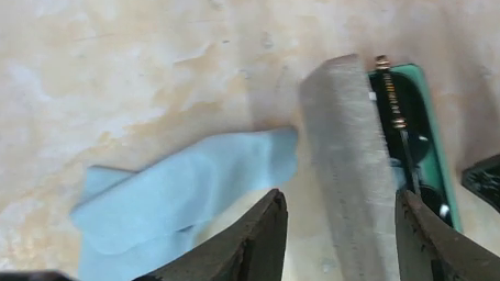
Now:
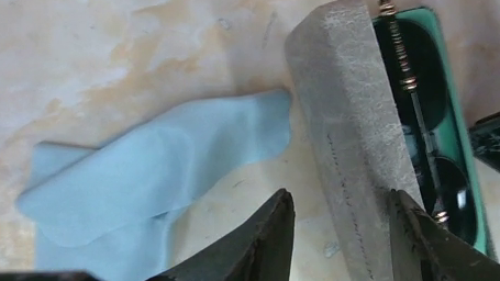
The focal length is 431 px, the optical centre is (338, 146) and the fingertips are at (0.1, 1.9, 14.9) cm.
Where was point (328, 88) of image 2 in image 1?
[331, 122]
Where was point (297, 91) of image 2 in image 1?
[306, 126]
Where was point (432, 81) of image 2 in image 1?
[417, 122]
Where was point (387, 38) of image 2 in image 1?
[381, 87]
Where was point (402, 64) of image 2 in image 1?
[394, 107]
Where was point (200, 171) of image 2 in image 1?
[221, 193]
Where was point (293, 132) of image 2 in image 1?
[299, 162]
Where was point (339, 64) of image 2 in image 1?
[340, 104]
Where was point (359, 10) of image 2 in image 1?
[357, 64]
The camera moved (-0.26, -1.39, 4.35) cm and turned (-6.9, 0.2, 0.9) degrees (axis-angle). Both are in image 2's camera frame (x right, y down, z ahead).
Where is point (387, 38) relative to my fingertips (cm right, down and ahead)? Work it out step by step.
Match in image 1: (381, 87)
Lens distortion: small
Without the rotation = (381, 87) rotated by (6.9, -0.2, -0.9) degrees = (379, 32)
Disparity in x = 379 - 387 = -8 px, too small to triangulate
Estimated depth: about 20.7 cm
Right of the camera = (x - centre x) * depth / focal length = (387 - 338) * 20.7 / 431 = 2.4 cm
Down from the camera = (y - centre y) * depth / focal length = (38 - 146) * 20.7 / 431 = -5.2 cm
From the fingertips = (right, down, depth) - fingertips = (2.4, -5.2, 20.7) - (0.1, 1.9, 14.9) = (2.3, -7.1, 5.8) cm
Would the fingertips close on that exact spot? no
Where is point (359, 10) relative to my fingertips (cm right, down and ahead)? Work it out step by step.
Match in image 1: (357, 64)
Lens distortion: small
Without the rotation = (357, 64) rotated by (6.9, -0.2, -0.9) degrees = (354, 8)
Disparity in x = 354 - 359 = -5 px, too small to triangulate
Estimated depth: about 15.6 cm
Right of the camera = (x - centre x) * depth / focal length = (359 - 338) * 15.6 / 431 = 0.8 cm
Down from the camera = (y - centre y) * depth / focal length = (10 - 146) * 15.6 / 431 = -4.9 cm
From the fingertips = (right, down, depth) - fingertips = (0.8, -4.9, 15.6) - (0.1, 1.9, 14.9) = (0.7, -6.8, 0.7) cm
Would the fingertips close on that exact spot? no
